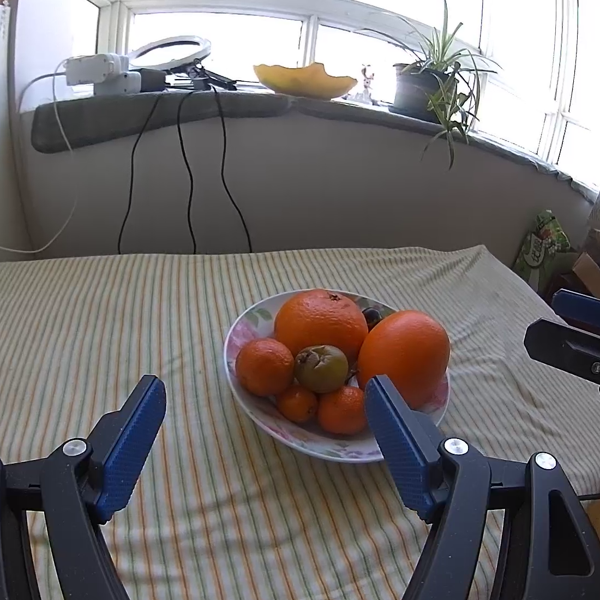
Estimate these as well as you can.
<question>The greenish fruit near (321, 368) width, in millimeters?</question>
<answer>36 mm</answer>
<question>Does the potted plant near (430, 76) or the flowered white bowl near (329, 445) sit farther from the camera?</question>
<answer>The potted plant</answer>
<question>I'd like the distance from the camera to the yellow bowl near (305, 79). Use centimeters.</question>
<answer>45.6 cm</answer>
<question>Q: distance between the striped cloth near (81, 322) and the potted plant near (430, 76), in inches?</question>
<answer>25.3 in</answer>
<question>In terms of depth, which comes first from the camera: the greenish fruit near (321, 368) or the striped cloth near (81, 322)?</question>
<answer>The greenish fruit</answer>
